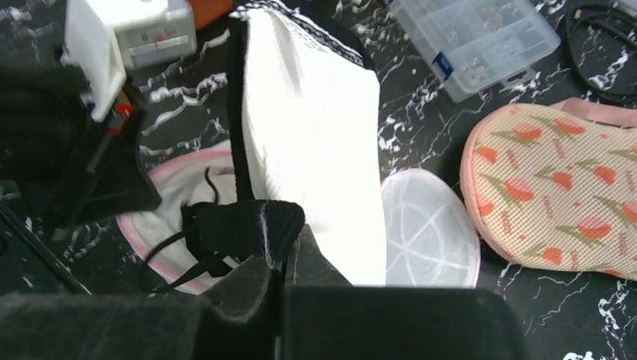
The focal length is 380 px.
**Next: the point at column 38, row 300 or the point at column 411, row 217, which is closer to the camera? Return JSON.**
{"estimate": "point at column 38, row 300"}

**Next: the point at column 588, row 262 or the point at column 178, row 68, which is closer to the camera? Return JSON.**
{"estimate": "point at column 588, row 262"}

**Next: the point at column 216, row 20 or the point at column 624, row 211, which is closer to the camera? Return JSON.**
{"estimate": "point at column 624, row 211"}

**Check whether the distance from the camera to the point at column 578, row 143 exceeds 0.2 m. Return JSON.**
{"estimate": true}

